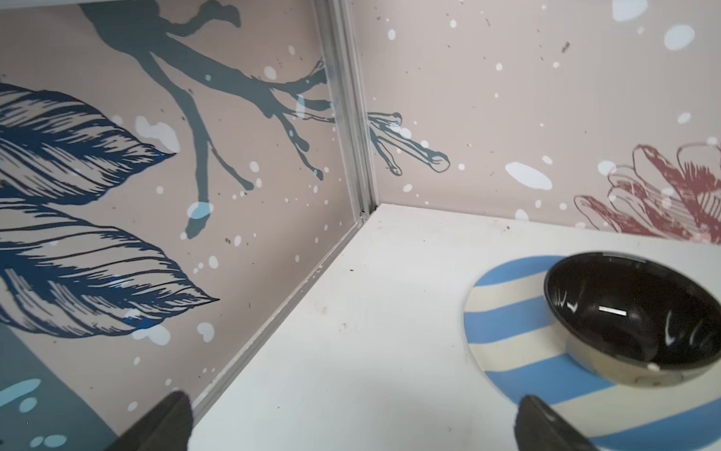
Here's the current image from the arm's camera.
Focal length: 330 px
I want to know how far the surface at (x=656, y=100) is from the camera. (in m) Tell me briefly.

I'd estimate 0.36 metres.

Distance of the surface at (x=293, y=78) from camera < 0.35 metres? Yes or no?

No

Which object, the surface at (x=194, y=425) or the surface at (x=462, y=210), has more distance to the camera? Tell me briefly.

It's the surface at (x=462, y=210).

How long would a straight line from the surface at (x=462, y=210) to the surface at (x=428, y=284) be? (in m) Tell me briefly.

Best guess: 0.18 metres.

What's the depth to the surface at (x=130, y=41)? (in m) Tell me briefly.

It's roughly 0.28 metres from the lens.

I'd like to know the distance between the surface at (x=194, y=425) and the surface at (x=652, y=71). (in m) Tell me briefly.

Roughly 0.58 metres.

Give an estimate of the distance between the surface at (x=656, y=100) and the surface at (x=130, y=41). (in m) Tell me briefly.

0.53 metres

